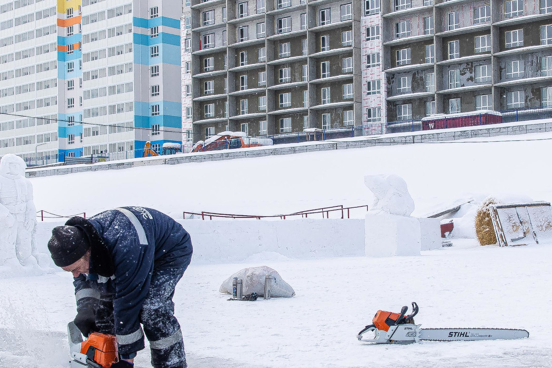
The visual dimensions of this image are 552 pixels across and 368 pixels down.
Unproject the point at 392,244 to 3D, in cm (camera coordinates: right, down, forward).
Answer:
(299, 155, 1779)

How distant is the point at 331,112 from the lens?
53772 mm

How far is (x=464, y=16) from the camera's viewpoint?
47330 mm

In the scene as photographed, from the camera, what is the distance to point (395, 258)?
17.3m

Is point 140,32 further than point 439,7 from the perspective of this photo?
Yes

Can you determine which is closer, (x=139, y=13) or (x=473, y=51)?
(x=473, y=51)

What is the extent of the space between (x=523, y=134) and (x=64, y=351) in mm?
29854

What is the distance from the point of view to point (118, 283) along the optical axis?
4323 millimetres

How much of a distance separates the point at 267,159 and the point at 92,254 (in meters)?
32.2

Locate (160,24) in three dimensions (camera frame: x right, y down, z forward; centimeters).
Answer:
(-1178, -1635, 7430)

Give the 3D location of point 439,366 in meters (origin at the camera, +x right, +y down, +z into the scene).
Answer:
(1.25, 1.39, 5.26)

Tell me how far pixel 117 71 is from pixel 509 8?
43745mm

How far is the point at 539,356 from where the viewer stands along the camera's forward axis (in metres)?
5.38

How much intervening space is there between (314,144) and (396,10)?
17277 mm

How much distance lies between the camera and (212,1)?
204ft

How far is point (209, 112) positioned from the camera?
6218cm

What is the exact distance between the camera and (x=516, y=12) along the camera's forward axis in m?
44.9

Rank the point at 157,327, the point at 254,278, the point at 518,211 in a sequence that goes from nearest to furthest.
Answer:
the point at 157,327
the point at 254,278
the point at 518,211

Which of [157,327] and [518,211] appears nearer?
[157,327]

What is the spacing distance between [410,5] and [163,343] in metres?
48.3

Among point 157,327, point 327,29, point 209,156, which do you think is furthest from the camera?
point 327,29

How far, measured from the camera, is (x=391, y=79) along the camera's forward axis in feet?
166

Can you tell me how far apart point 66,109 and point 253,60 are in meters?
31.2
